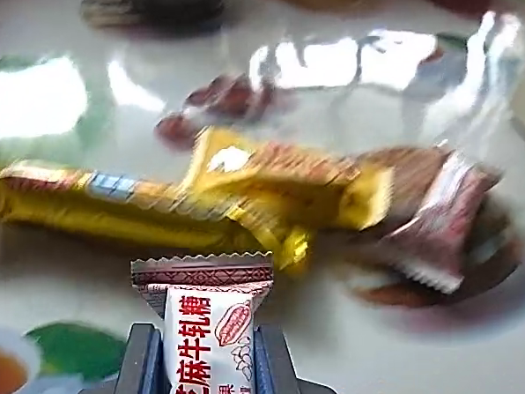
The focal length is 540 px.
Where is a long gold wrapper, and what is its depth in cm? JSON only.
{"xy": [132, 211], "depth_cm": 18.9}
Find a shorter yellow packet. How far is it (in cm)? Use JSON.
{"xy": [323, 191], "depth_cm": 20.0}
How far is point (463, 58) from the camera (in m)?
0.298
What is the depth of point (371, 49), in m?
0.297
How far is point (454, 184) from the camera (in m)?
0.200
